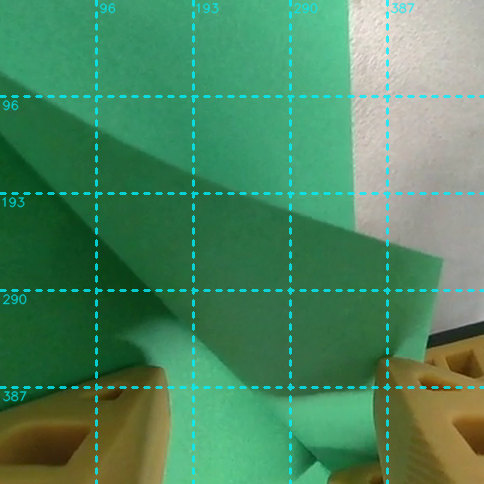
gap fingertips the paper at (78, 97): 5.7 centimeters
